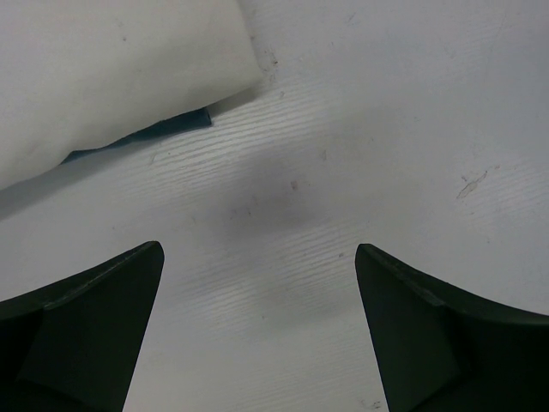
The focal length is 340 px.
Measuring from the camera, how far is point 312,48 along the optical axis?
8.93 inches

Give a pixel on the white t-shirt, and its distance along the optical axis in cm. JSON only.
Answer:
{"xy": [112, 77], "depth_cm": 16.1}

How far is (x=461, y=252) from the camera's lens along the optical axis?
0.25m

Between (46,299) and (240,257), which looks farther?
(240,257)

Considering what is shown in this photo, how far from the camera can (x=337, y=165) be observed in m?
0.24

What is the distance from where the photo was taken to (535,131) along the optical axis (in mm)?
241

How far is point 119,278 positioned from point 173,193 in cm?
13.5

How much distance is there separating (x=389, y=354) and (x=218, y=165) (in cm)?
16.8

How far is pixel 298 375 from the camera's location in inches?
10.36

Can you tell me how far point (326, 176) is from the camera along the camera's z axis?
0.789ft

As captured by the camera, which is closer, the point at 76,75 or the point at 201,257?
the point at 76,75

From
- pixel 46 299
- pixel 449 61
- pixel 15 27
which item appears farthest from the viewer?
pixel 449 61

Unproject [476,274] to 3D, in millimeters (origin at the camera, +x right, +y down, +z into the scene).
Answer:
(158, 48, 256)

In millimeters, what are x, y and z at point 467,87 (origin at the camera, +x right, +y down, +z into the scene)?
(139, -88, 234)

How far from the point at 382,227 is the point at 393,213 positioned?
0.01 meters

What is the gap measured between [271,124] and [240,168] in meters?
0.04

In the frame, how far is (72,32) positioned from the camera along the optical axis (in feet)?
0.51

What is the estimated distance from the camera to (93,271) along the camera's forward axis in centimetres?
10.5
